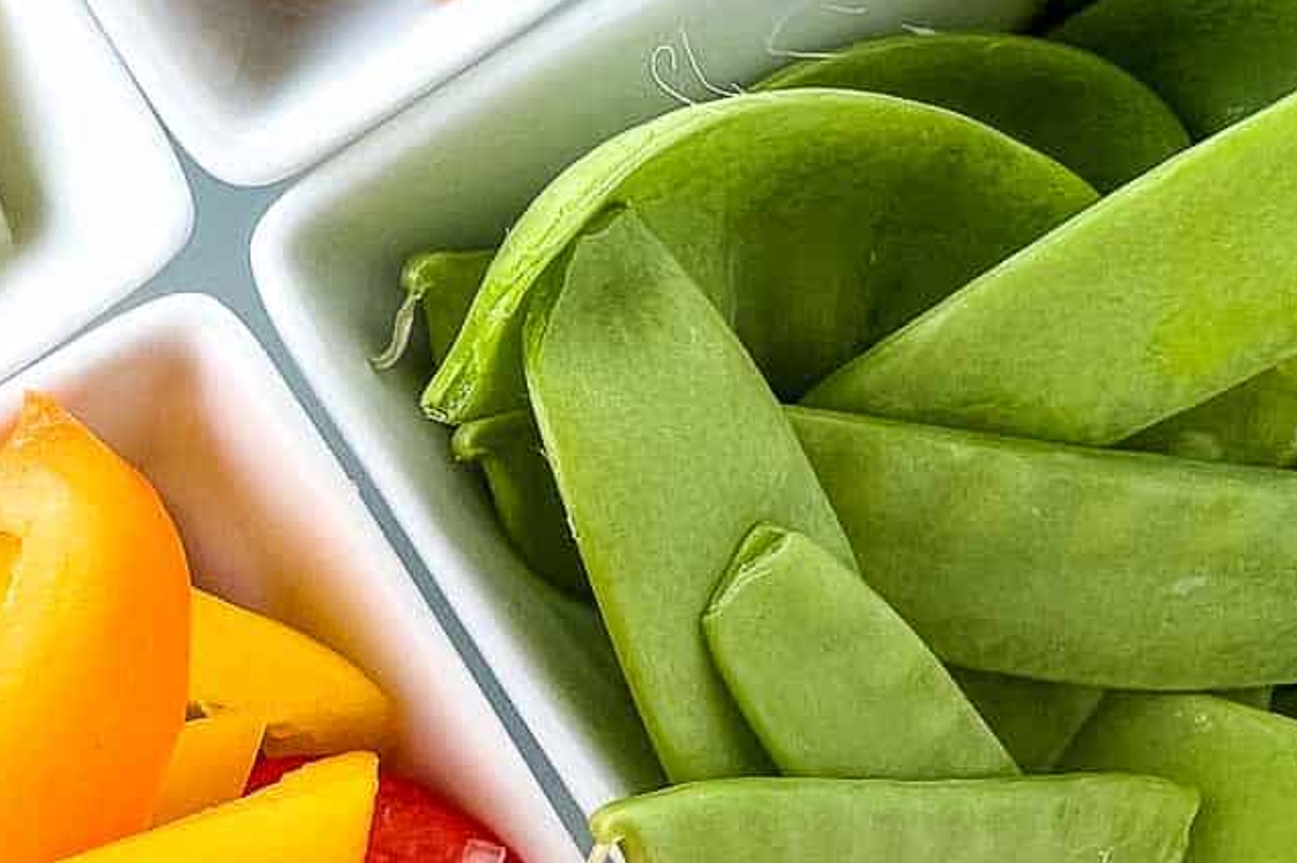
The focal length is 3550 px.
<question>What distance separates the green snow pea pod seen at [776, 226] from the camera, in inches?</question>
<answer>approximately 10 in</answer>
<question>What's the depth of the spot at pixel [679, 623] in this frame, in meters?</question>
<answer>approximately 0.24 m</answer>
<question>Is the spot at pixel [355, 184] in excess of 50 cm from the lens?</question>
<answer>no</answer>
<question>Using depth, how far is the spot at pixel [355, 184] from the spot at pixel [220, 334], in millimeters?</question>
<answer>approximately 15 mm</answer>
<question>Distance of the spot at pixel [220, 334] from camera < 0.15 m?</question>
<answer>no</answer>
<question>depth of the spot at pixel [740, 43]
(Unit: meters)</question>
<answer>approximately 0.27 m</answer>
